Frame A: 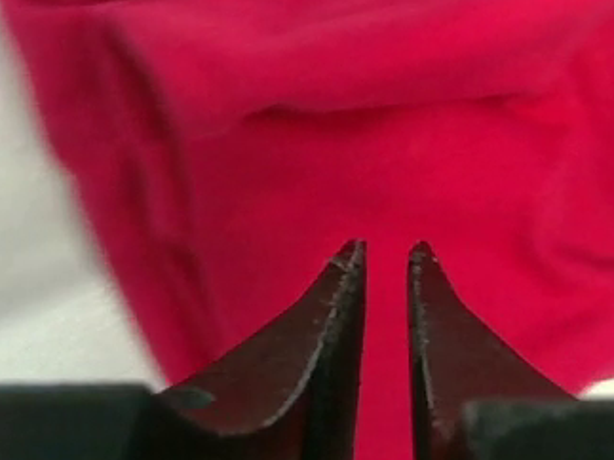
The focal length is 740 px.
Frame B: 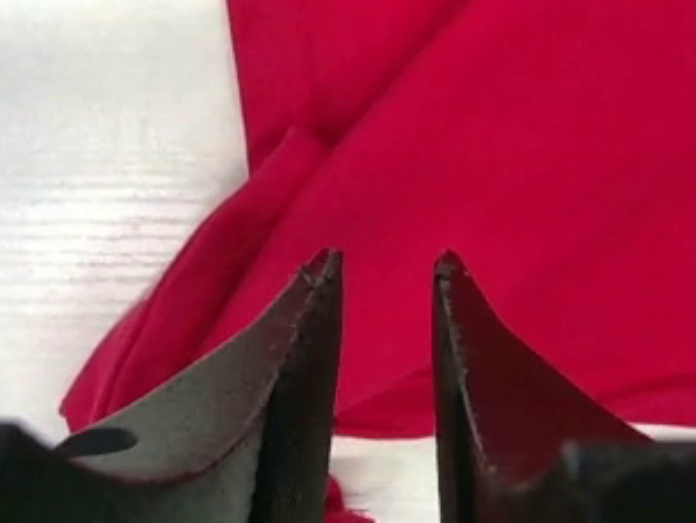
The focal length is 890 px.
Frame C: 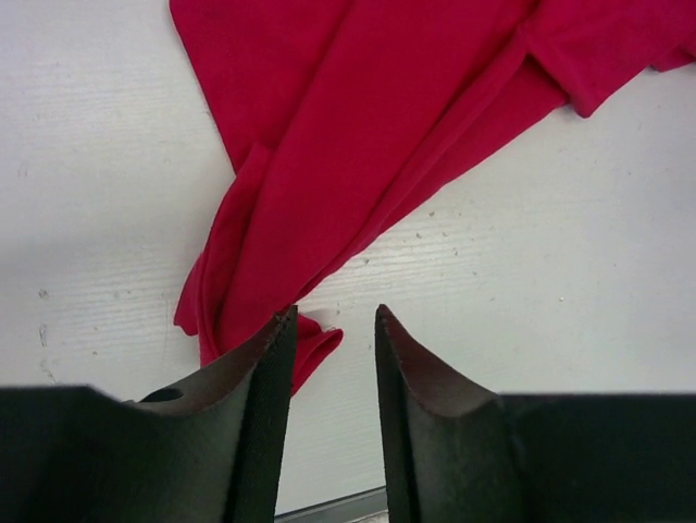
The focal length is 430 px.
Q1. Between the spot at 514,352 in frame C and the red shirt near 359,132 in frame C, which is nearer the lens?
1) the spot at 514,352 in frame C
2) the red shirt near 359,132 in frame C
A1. 2) the red shirt near 359,132 in frame C

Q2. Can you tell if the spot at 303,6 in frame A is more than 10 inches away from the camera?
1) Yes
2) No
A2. 2) No

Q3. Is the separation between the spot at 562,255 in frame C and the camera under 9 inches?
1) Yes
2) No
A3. 2) No

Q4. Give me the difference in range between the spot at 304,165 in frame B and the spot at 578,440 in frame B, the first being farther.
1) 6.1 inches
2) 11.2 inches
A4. 1) 6.1 inches

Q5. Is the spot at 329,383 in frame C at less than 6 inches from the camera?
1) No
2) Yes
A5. 1) No

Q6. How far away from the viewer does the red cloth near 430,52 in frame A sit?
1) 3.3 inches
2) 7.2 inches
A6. 2) 7.2 inches

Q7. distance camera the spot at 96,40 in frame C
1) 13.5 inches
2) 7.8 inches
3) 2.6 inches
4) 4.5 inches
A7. 2) 7.8 inches

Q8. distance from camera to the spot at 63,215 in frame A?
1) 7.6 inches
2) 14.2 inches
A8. 1) 7.6 inches

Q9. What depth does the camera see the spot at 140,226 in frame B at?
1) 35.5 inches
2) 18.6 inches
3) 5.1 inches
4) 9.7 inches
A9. 4) 9.7 inches

